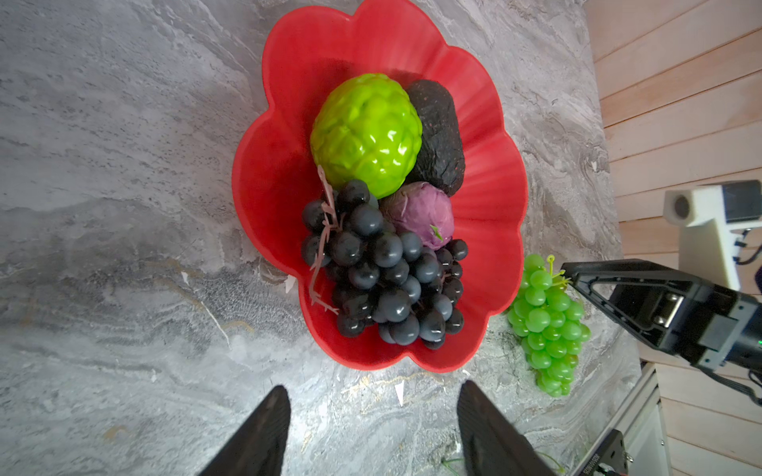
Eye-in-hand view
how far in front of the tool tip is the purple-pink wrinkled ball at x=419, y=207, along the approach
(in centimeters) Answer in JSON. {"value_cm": 11.7}
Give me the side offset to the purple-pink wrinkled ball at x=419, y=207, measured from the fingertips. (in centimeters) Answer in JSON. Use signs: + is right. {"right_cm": 3.5}
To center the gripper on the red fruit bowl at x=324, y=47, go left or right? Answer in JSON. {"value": "left"}
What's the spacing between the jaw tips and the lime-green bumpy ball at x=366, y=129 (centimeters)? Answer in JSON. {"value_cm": 12.5}
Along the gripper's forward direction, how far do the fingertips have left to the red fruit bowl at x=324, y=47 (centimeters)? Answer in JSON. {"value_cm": 14.7}
